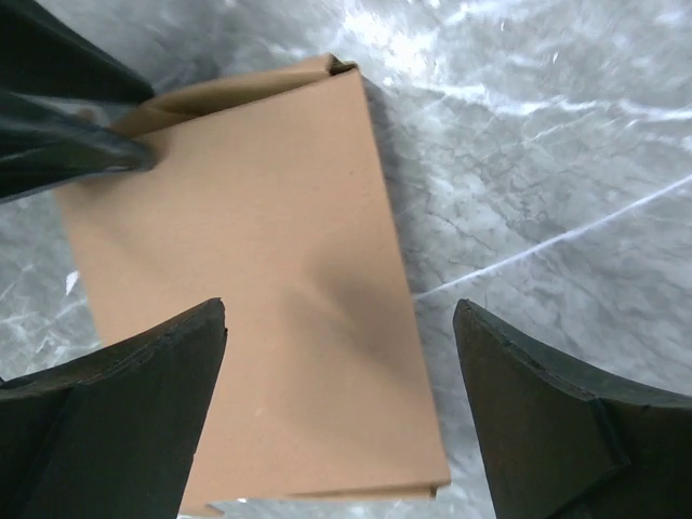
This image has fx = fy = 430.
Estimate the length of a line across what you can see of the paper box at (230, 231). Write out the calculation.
Actual size ≈ 20.3 cm
Endpoints: (198, 86), (290, 497)
Size in pixels = √((290 - 198)² + (497 - 86)²) = 421 px
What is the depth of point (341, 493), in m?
0.218
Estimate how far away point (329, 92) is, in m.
0.169
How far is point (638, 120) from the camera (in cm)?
17.3
